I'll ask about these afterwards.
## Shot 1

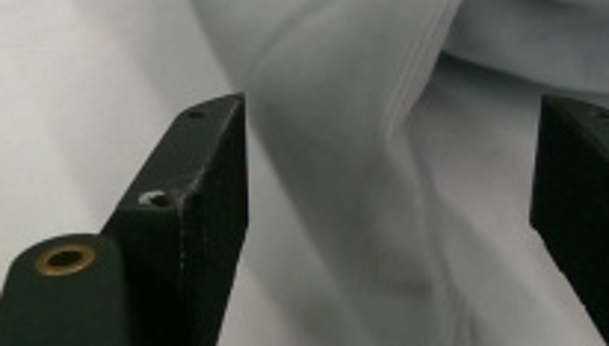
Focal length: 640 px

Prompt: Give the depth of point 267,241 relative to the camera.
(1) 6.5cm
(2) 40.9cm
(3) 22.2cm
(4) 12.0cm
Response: (4)

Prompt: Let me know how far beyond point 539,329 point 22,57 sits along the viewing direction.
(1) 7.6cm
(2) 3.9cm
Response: (1)

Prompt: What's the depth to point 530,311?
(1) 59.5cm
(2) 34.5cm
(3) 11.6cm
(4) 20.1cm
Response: (3)

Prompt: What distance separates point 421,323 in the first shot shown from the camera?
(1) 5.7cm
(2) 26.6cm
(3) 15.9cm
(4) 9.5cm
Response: (4)

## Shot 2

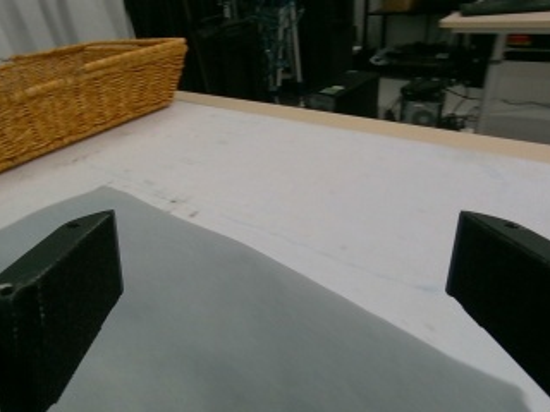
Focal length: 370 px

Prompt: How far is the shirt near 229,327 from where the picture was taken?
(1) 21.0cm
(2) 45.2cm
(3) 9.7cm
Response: (1)

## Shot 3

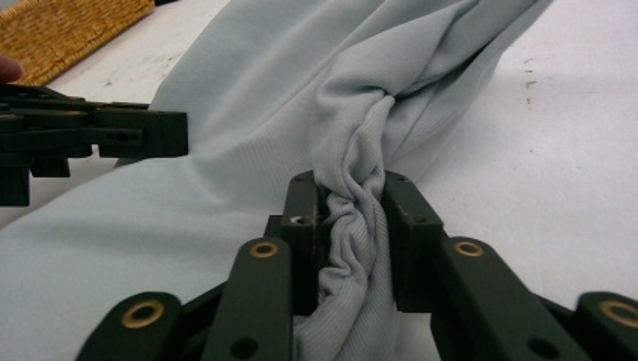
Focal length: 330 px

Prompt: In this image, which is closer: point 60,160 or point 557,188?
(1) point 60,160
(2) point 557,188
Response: (2)

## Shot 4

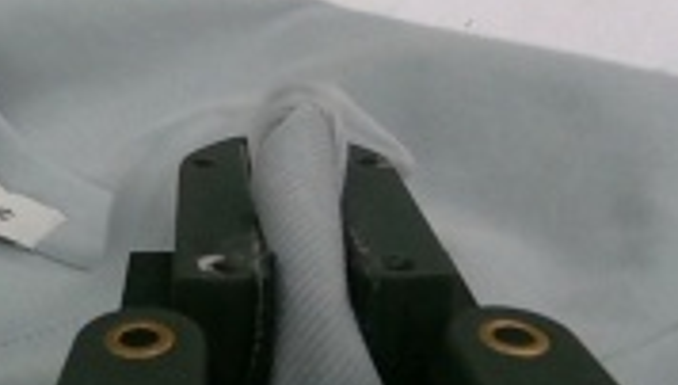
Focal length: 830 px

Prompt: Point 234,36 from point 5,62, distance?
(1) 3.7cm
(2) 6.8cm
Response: (2)

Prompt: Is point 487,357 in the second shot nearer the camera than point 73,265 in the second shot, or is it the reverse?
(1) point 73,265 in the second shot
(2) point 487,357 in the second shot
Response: (1)

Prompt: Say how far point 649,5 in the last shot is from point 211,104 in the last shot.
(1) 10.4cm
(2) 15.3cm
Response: (2)

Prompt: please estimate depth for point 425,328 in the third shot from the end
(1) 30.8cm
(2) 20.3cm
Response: (2)

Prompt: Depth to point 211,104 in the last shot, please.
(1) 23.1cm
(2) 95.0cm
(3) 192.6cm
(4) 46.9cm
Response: (1)

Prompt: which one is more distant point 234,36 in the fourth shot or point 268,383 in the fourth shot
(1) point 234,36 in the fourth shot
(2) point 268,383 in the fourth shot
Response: (1)

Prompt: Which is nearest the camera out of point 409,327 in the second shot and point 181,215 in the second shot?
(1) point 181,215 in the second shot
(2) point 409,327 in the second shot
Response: (2)

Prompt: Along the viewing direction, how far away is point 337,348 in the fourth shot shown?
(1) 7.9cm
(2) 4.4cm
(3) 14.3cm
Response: (1)

